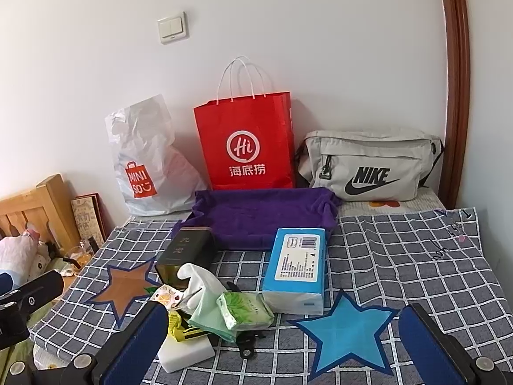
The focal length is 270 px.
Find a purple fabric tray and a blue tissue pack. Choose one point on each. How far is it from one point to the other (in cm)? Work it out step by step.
Purple fabric tray: at (242, 219), depth ≈ 65.2 cm
Blue tissue pack: at (294, 280), depth ≈ 39.9 cm
Offset in the image plane ≈ 15.0 cm
Depth offset = 65.2 - 39.9 = 25.3 cm
Distance = sqrt(offset in the image plane^2 + depth offset^2) = sqrt(15.0^2 + 25.3^2) = 29.4 cm
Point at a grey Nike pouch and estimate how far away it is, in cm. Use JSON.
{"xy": [357, 165], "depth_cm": 63.9}
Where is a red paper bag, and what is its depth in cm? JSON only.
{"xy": [245, 133], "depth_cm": 63.7}
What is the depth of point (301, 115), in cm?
72.1
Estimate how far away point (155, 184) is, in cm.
63.7
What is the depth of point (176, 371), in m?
0.332
